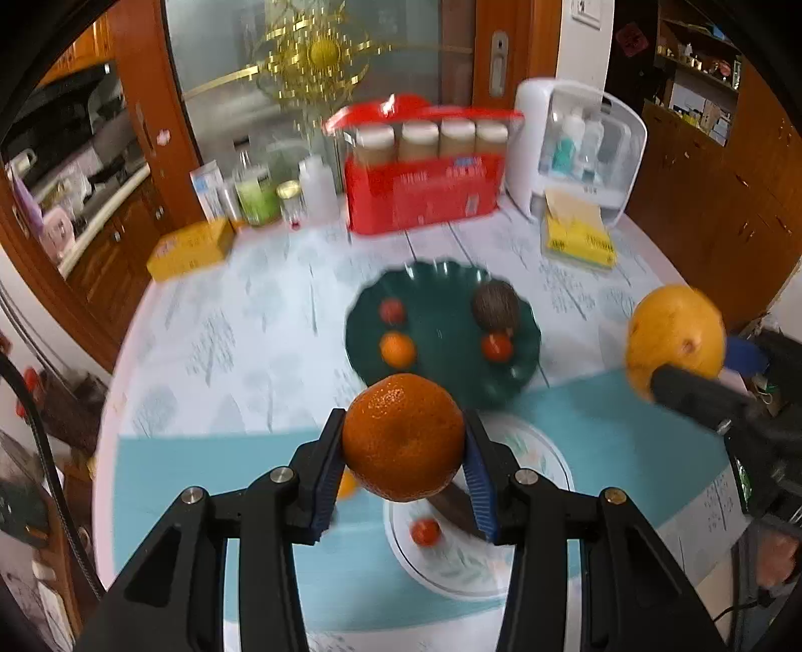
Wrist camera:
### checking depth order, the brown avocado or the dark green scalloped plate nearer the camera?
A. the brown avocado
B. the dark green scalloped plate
A. the brown avocado

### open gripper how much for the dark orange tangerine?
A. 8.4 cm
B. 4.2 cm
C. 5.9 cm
B. 4.2 cm

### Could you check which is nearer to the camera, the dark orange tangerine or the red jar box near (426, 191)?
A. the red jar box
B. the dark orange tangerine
B. the dark orange tangerine

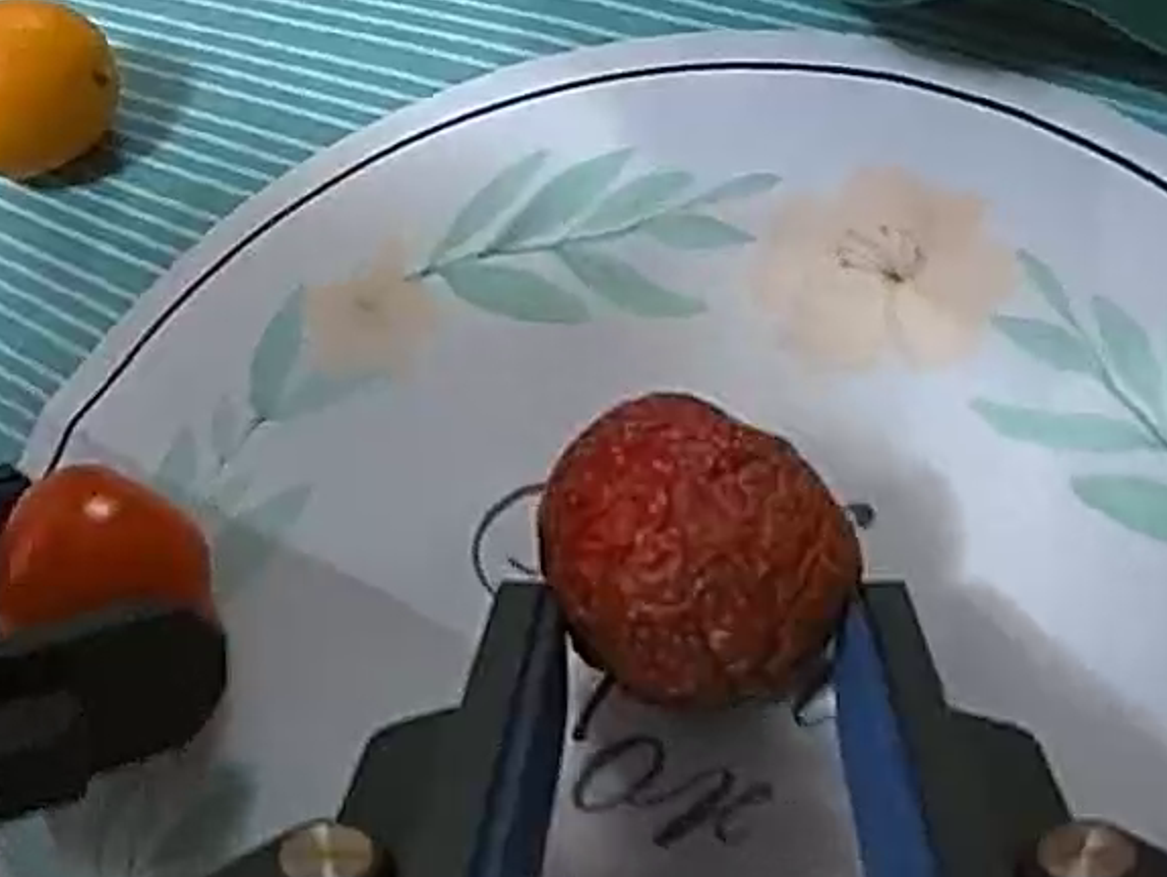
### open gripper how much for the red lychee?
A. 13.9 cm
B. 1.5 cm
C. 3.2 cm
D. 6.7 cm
C. 3.2 cm

